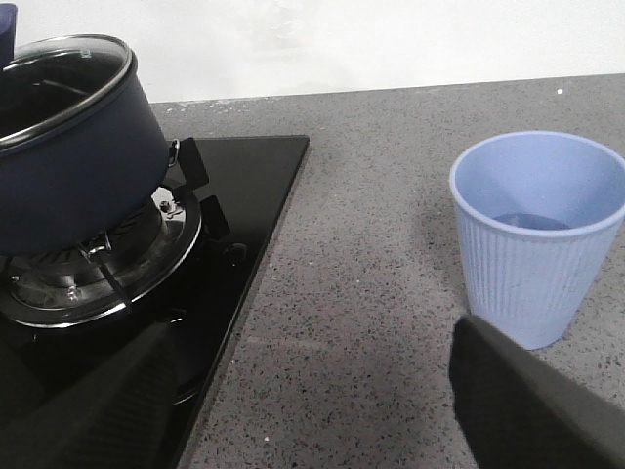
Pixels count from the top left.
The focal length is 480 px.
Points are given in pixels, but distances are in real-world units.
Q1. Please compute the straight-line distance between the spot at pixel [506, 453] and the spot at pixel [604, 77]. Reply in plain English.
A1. In the real scene, the spot at pixel [506, 453] and the spot at pixel [604, 77] are separated by 0.516 metres, point to point.

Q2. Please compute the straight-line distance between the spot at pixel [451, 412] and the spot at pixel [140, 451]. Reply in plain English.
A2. In the real scene, the spot at pixel [451, 412] and the spot at pixel [140, 451] are separated by 0.212 metres, point to point.

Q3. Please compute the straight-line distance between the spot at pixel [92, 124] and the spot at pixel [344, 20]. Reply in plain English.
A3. In the real scene, the spot at pixel [92, 124] and the spot at pixel [344, 20] are separated by 0.312 metres, point to point.

